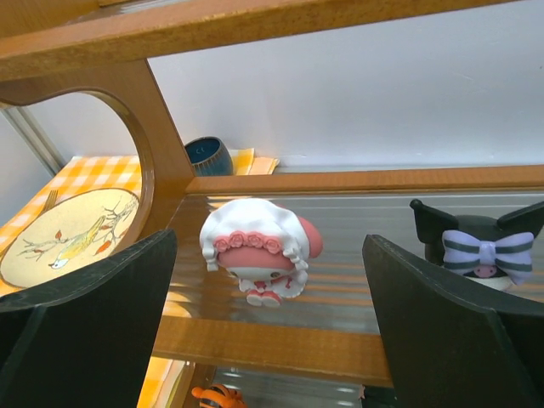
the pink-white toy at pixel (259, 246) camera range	0.143 m
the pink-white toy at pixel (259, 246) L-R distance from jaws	0.003 m left
